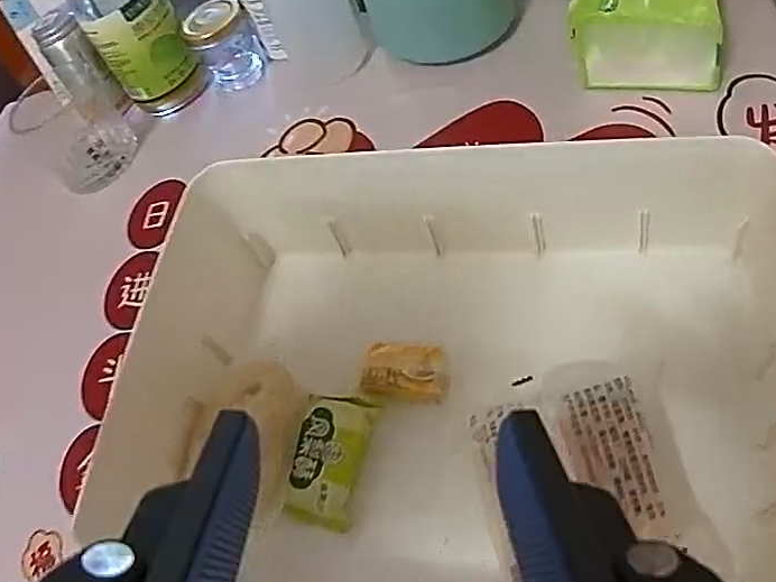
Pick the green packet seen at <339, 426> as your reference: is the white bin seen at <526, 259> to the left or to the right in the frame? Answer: Right.
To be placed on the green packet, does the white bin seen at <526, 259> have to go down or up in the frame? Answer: Down.
